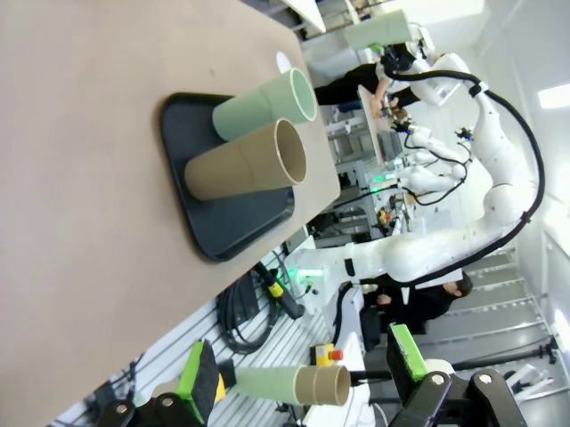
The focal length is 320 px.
Estimate the tan cup at x=264, y=160's real width, not how big it looks in the image. A rough figure will do.

72 millimeters.

What's the biggest dimension of the tan cup at x=264, y=160? A rough figure will do.

169 millimeters.

i need the depth for the mint cup at x=286, y=97
A rough figure will do.

448 millimeters.

